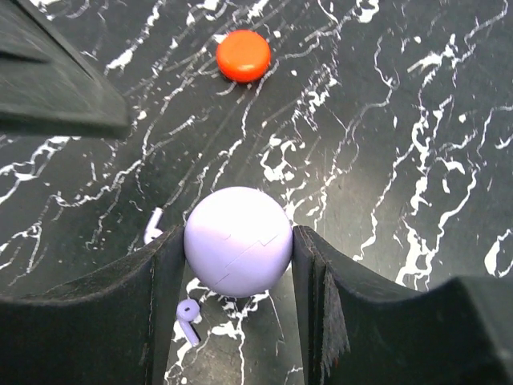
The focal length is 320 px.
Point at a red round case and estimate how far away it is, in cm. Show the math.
Location: (242, 54)
Edges: (216, 56), (271, 56)
Apparent size = 271 − 216 = 55 px
Actual size ≈ 5.0 cm
Depth = focal length × actual size ÷ apparent size = 320 × 5.0 ÷ 55 = 29.1 cm
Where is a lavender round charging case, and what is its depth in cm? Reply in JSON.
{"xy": [237, 233], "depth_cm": 13.2}
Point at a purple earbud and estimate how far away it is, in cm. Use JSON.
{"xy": [188, 315], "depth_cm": 22.7}
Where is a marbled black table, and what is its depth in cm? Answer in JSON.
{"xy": [417, 160], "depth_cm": 26.6}
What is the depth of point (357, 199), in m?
0.26
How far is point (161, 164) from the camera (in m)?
0.27
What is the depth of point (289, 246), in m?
0.14
